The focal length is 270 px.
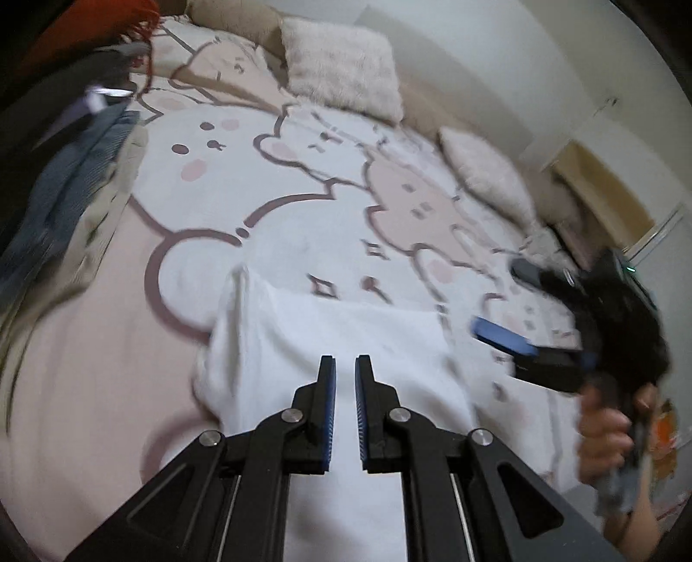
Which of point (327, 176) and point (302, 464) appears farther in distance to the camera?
point (327, 176)

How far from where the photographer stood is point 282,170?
30.4 cm

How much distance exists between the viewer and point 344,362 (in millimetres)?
191

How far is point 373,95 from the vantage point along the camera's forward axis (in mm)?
580

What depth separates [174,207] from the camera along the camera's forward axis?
0.638ft

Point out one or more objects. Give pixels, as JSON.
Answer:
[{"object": "wide bed", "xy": [87, 368]}]

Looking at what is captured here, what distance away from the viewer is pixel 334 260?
25.4cm

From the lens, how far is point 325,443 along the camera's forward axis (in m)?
0.073

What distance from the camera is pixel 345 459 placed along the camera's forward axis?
15.0cm

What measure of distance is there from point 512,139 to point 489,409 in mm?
1527

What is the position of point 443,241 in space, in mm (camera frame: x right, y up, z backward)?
(161, 89, -397)

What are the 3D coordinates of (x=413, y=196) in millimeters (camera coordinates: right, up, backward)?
(126, 180, -441)

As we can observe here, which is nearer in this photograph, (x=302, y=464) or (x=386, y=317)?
(x=302, y=464)

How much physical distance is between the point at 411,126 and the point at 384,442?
97.7cm

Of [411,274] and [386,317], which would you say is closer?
[386,317]

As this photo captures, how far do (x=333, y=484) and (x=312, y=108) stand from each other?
65.5cm

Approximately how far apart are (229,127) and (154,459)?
1.331 feet

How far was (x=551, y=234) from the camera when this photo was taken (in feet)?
3.410
